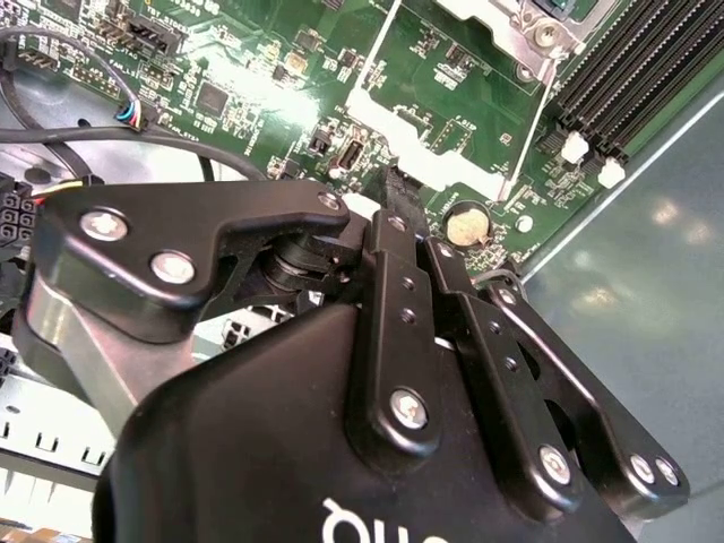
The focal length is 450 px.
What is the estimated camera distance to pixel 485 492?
7.0cm

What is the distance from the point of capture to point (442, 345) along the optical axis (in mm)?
101

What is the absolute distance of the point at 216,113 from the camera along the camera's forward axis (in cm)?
18.6

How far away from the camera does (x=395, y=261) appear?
10.6 centimetres

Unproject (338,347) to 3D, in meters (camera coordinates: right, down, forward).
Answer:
(-0.004, 0.014, 0.082)

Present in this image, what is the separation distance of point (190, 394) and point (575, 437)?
3.41 inches

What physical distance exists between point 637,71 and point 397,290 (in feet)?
0.482

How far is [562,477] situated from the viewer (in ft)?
0.232

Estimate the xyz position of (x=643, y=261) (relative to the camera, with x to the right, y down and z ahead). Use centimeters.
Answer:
(11.2, -0.3, 17.5)

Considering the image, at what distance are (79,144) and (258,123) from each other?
92 millimetres

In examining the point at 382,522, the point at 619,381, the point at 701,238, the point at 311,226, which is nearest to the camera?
the point at 382,522

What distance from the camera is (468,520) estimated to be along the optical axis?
0.210 ft

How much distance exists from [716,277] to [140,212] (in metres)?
0.214

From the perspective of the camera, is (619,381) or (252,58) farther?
(619,381)

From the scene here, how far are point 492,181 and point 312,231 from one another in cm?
7.1

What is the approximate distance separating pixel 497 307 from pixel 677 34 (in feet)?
0.428

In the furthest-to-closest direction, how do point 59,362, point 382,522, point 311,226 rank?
1. point 311,226
2. point 59,362
3. point 382,522

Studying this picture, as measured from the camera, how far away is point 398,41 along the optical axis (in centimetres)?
16.8

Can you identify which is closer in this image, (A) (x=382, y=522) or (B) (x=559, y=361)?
(A) (x=382, y=522)

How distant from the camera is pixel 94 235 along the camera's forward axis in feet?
0.226

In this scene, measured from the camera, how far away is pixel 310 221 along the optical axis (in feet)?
0.358

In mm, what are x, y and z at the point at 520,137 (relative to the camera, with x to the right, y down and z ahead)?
(68, -56, 189)

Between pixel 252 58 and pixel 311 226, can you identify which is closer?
pixel 311 226
